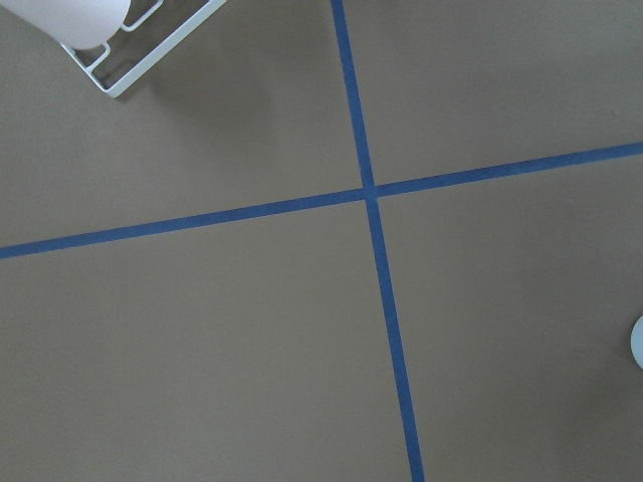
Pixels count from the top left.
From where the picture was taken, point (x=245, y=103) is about 398 mm away.
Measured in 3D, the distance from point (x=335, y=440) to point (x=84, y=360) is 220 mm.
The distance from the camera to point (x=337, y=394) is 380 mm.
